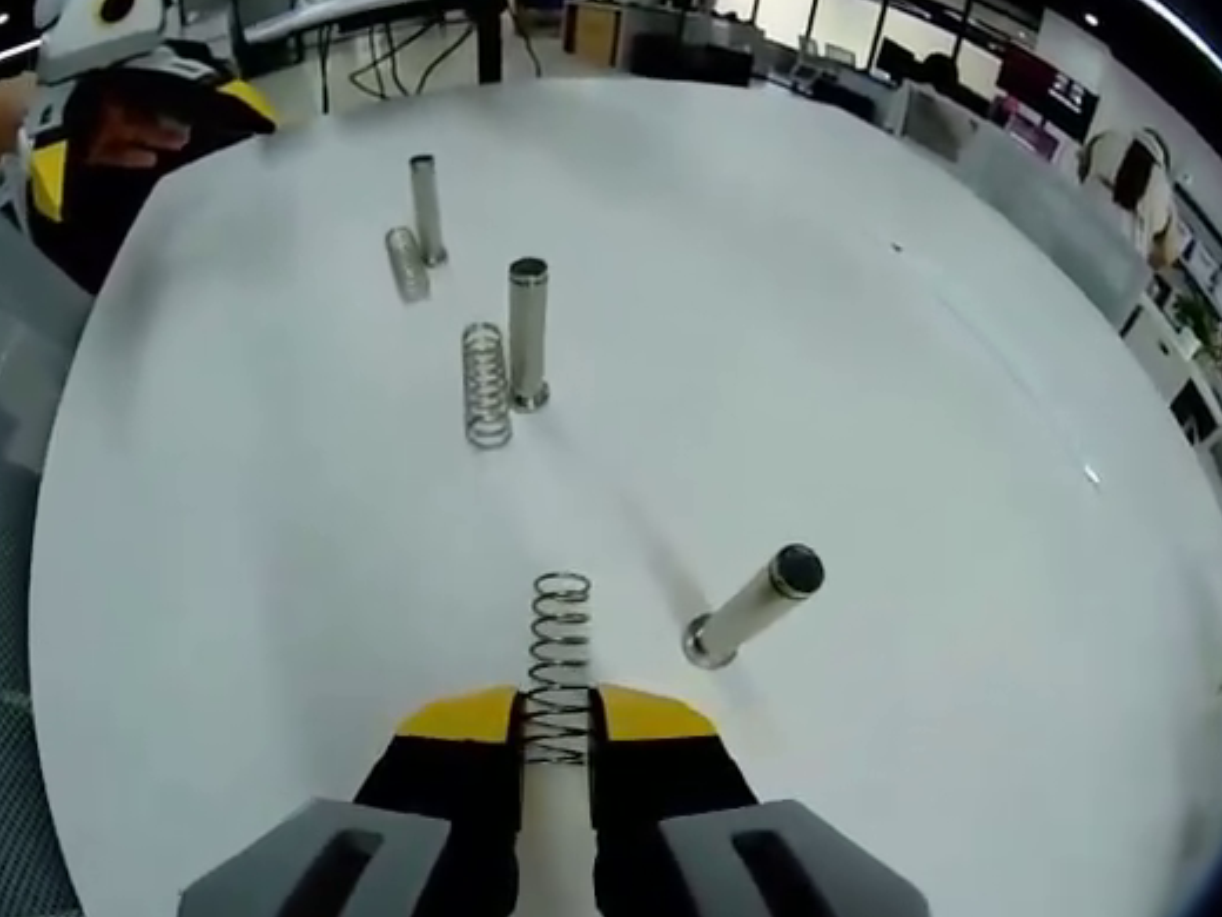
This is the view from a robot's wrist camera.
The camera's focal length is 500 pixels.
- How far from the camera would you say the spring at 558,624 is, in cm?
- About 14.0 cm.
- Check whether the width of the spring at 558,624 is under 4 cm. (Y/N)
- Y
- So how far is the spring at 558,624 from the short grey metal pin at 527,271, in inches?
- I get 4.1 in.
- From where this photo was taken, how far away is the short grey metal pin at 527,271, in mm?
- 141 mm from the camera.
